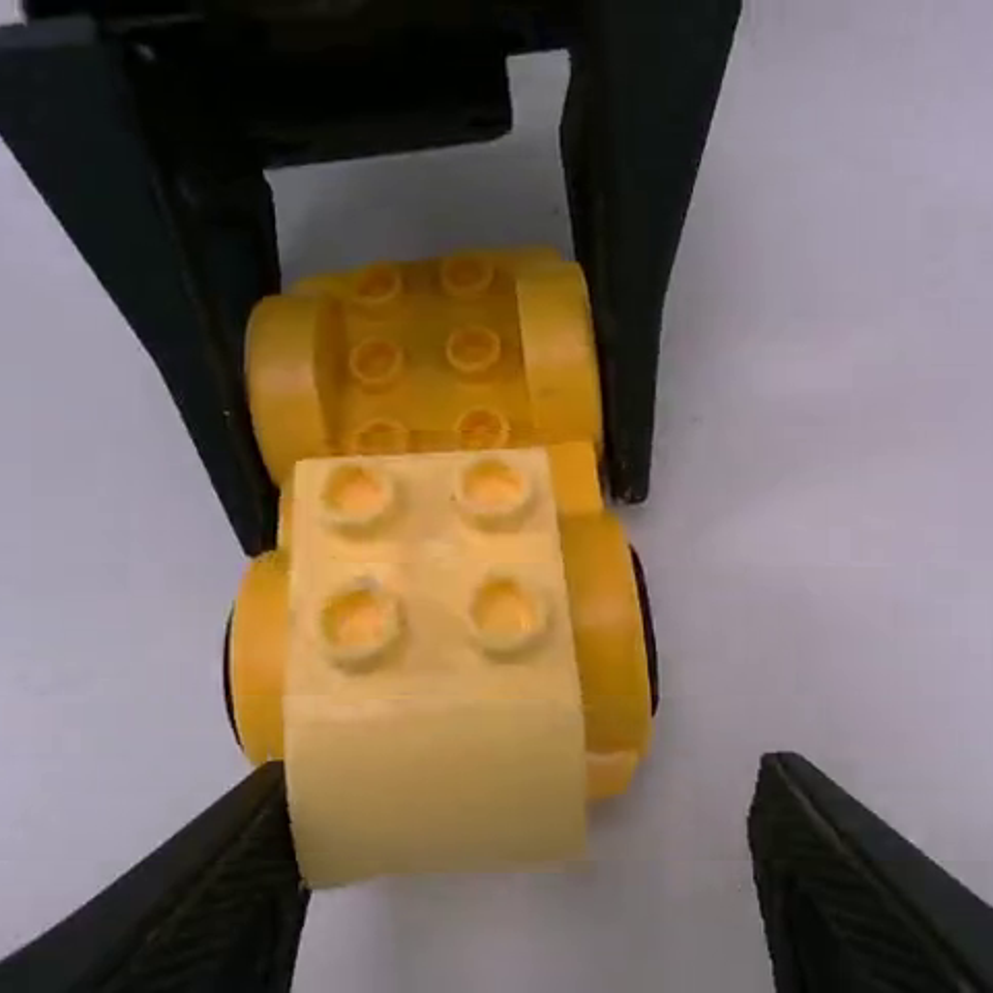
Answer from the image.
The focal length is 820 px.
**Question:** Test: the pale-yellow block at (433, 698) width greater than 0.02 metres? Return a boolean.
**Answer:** true

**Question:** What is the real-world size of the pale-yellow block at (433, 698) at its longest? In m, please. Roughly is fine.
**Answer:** I'd put the pale-yellow block at (433, 698) at 0.05 metres.

